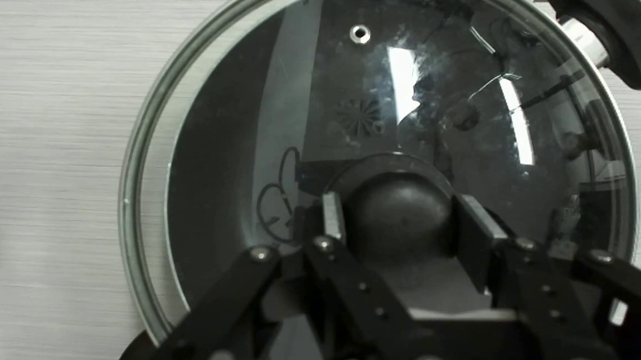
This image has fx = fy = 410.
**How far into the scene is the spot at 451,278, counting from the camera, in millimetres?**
approximately 164mm

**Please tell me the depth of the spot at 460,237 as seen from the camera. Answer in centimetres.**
approximately 15.9cm

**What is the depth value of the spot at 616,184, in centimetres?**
approximately 20.6cm

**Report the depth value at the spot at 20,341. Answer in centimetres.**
approximately 34.7cm

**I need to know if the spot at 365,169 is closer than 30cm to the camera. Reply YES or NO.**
YES

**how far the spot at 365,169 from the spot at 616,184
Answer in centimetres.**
approximately 13.5cm

